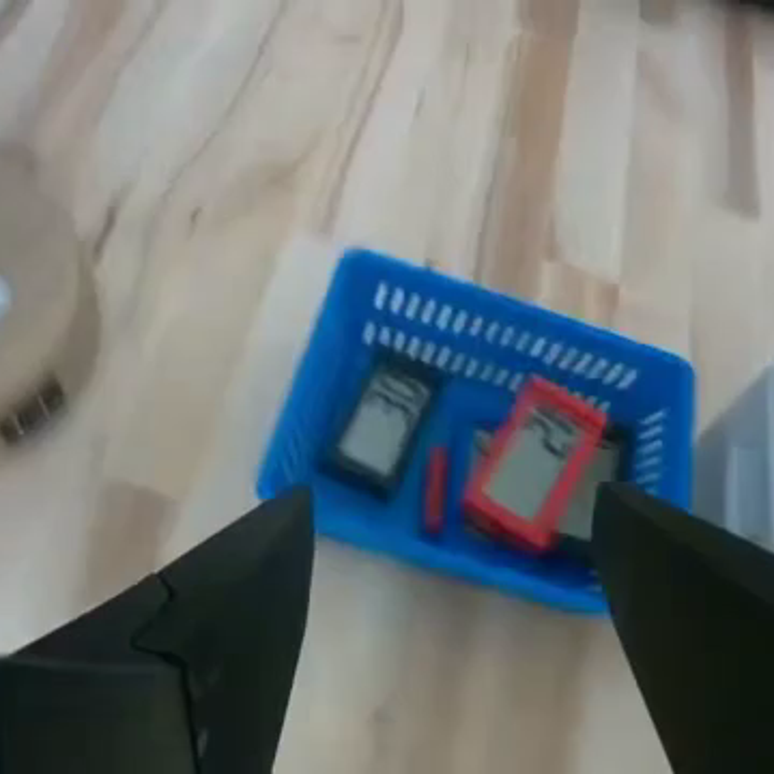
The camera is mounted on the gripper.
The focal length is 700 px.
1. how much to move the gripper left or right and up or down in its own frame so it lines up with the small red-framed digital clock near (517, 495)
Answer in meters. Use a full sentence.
It's 0.033 m right and 0.070 m down in the gripper's frame.
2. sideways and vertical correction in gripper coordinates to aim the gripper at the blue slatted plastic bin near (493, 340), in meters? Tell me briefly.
Shift 0.029 m right and 0.026 m down.
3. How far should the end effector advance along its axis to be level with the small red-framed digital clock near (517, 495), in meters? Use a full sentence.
The forward distance from the fingertips along the approach axis to the small red-framed digital clock near (517, 495) is 0.138 m.
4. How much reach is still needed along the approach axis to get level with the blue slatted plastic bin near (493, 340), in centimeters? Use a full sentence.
Along the gripper's pointing direction, the blue slatted plastic bin near (493, 340) lies ahead of the fingertips by 19.5 cm.
